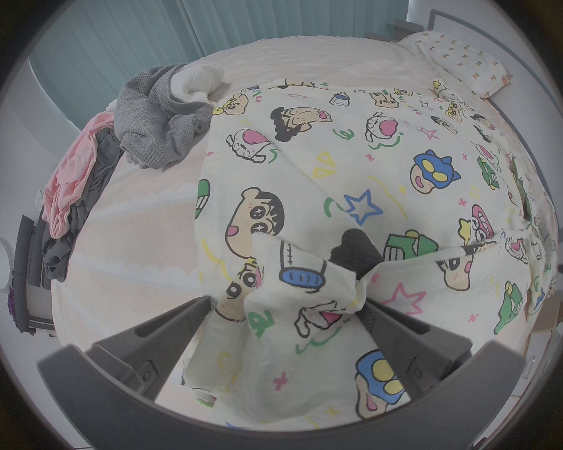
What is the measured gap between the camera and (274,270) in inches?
2.66

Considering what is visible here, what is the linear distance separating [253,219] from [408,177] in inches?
5.06

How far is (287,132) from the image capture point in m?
0.12

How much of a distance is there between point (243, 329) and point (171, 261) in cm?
8.0

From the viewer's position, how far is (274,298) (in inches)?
2.51

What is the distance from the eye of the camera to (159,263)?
0.11m

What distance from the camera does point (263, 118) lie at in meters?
0.14

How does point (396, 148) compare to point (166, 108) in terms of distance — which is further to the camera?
point (166, 108)

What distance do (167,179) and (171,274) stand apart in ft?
0.34

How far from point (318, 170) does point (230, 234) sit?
0.08 m

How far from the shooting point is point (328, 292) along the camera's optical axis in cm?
6.4

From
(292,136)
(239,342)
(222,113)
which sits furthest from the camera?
(222,113)

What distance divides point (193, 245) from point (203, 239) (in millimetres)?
17

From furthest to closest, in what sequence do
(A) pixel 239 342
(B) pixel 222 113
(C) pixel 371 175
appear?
1. (B) pixel 222 113
2. (C) pixel 371 175
3. (A) pixel 239 342

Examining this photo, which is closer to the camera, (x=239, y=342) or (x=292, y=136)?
(x=239, y=342)

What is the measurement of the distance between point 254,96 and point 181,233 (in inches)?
6.90

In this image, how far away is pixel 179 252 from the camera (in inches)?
4.26

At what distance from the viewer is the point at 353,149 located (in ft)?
0.36

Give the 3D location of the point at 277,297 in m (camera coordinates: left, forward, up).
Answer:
(0.001, 0.064, -0.032)

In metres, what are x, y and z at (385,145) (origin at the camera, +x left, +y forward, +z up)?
(-0.095, 0.111, 0.072)

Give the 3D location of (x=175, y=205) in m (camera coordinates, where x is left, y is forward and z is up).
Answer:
(0.099, 0.126, 0.019)

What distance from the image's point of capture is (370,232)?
90 mm

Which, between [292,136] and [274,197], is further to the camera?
[292,136]
